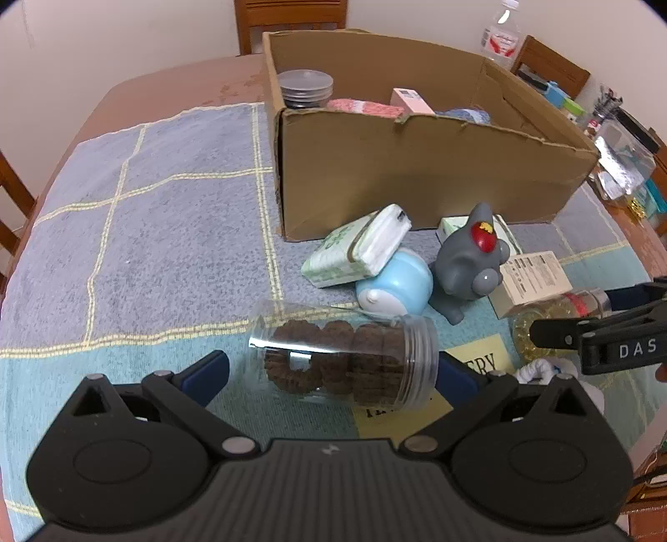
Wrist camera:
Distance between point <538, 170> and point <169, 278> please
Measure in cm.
28.3 cm
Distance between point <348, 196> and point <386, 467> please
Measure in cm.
16.3 cm
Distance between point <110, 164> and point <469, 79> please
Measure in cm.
44.6 cm
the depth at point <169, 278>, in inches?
7.6 in
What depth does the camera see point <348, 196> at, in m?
0.189 m
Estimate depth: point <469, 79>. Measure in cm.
31.3 cm
